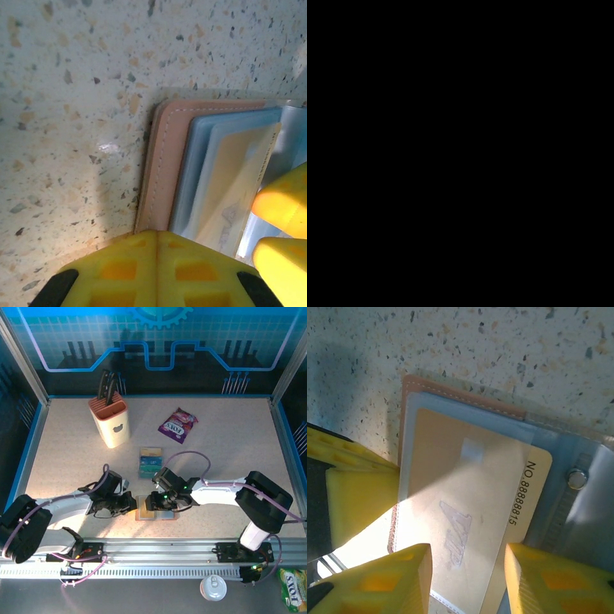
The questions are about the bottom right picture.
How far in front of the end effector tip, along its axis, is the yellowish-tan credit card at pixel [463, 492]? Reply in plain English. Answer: About 0.6 in, forward only.
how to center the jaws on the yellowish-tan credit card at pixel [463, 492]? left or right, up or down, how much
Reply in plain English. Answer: 0.1 in to the left and 0.7 in up to line up with the yellowish-tan credit card at pixel [463, 492].
